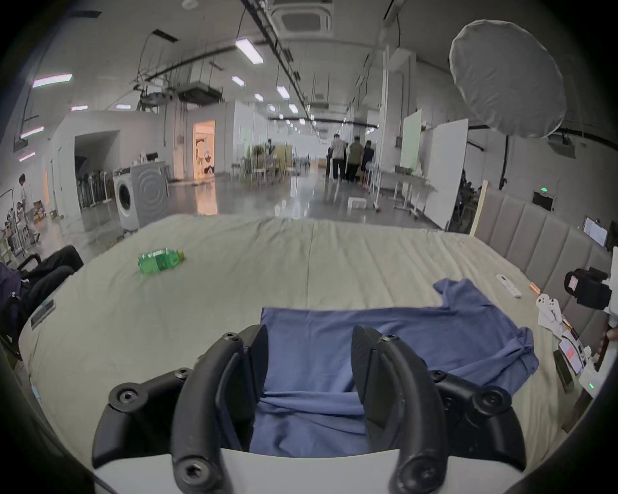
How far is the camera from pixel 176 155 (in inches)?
214.58

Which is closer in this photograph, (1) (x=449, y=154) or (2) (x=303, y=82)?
(1) (x=449, y=154)

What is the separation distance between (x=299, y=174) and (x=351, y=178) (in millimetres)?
1944

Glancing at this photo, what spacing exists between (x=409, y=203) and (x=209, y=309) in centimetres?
451.2

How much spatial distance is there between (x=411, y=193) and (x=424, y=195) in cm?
71.7

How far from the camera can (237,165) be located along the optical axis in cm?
551.6

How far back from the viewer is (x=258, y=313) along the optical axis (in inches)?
14.99

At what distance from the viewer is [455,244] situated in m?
0.796

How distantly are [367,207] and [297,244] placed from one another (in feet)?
10.005

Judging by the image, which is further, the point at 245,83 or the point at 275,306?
the point at 245,83

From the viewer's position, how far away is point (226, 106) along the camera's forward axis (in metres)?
5.252

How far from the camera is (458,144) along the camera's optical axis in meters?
1.911

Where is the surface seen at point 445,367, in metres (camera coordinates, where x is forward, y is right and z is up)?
(0.250, 0.262, -0.233)

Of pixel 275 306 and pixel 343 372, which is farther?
pixel 275 306

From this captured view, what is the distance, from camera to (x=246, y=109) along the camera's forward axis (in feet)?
19.418

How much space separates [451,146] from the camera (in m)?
2.132

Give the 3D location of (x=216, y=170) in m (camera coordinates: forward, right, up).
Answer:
(6.288, -3.537, 2.926)

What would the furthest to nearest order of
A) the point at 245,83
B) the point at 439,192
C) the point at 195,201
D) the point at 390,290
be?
the point at 245,83, the point at 195,201, the point at 439,192, the point at 390,290

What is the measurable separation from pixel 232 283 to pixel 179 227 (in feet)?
1.867

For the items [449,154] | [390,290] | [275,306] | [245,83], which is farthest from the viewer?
[245,83]

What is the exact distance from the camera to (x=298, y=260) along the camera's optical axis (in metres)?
0.593

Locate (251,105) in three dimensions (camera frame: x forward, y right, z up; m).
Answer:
(6.029, -2.369, 5.770)

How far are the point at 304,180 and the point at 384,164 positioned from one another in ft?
8.560
